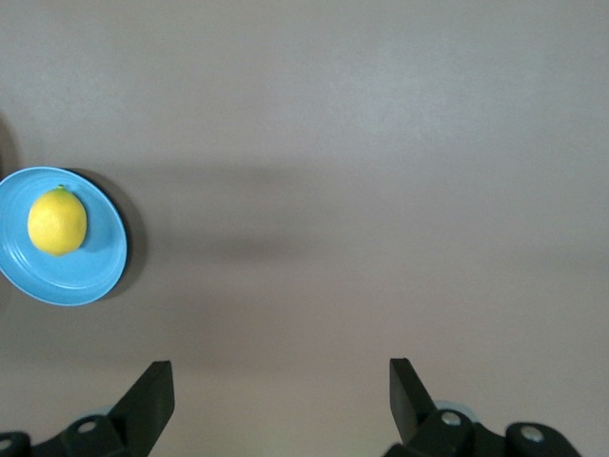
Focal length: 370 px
The depth of the plate at x=96, y=271 is 523 mm.
Seen from the camera, of the spot at pixel x=296, y=396 and the spot at pixel x=474, y=177 the further one is the spot at pixel x=296, y=396.
The actual distance between the spot at pixel x=296, y=396 and the plate at x=96, y=271 is close to 352 mm.
The camera depth at the lemon at x=57, y=222 is 460 mm.
The spot at pixel x=315, y=342 is at a depth of 549 mm.
Of the spot at pixel x=506, y=414 and the spot at pixel x=116, y=428, the shallower in depth is the spot at pixel x=116, y=428.
The 3D distance between the spot at pixel x=474, y=177 and the lemon at x=57, y=222 comes to 535 mm.
